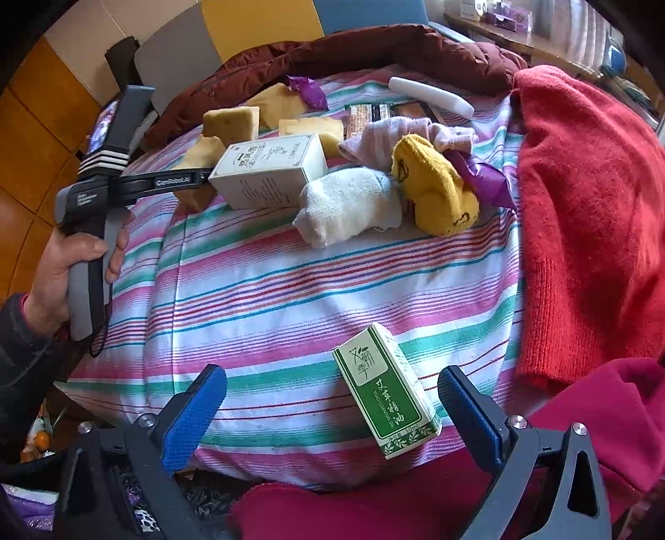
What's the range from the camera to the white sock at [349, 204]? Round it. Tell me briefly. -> The white sock at [349, 204] sits about 0.17 m away.
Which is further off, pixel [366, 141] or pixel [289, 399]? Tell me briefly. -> Pixel [366, 141] is deeper.
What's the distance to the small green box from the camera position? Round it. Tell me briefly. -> I'd say 0.12 m.
